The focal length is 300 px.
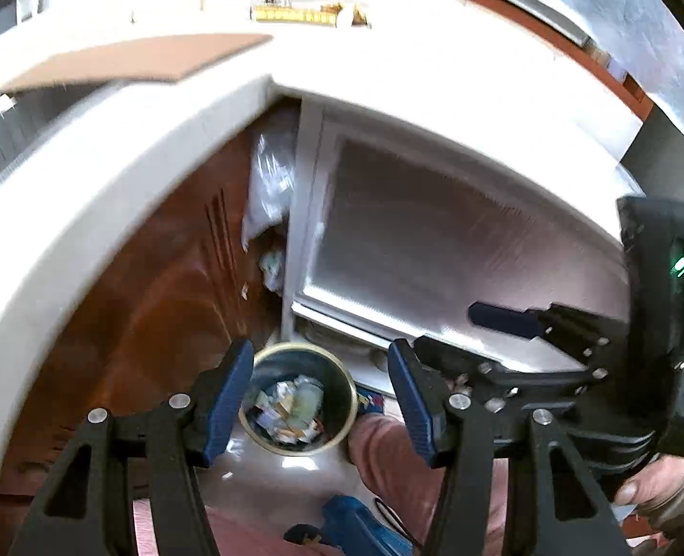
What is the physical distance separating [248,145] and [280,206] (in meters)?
0.070

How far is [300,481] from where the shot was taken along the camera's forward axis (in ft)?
2.062

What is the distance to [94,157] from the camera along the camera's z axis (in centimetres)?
9.8

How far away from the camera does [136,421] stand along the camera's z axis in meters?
0.064

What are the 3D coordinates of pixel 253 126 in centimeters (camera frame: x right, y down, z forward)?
(-7.4, -12.9, 22.2)

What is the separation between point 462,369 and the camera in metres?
0.130

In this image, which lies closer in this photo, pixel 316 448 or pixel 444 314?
pixel 444 314

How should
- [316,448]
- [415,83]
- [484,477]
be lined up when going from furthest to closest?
1. [316,448]
2. [415,83]
3. [484,477]

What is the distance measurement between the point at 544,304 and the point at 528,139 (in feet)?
0.618

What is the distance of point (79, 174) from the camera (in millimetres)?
90

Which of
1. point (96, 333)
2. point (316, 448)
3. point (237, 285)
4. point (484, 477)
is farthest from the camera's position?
point (316, 448)

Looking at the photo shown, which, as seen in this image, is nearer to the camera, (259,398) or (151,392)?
(151,392)

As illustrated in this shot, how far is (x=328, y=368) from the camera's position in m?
0.619

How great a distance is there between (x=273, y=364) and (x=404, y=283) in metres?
0.399

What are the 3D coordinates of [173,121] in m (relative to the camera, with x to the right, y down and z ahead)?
(-0.088, -0.081, 0.122)

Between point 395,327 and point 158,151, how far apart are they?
0.381m

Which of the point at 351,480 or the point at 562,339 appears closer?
the point at 562,339

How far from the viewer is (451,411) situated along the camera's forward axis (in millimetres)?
74

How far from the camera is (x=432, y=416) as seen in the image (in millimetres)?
74

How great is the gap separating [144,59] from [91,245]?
213 millimetres

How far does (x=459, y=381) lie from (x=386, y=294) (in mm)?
263

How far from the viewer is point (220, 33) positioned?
9.15 inches

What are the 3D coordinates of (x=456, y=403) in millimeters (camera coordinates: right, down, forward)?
(34, 37, 77)
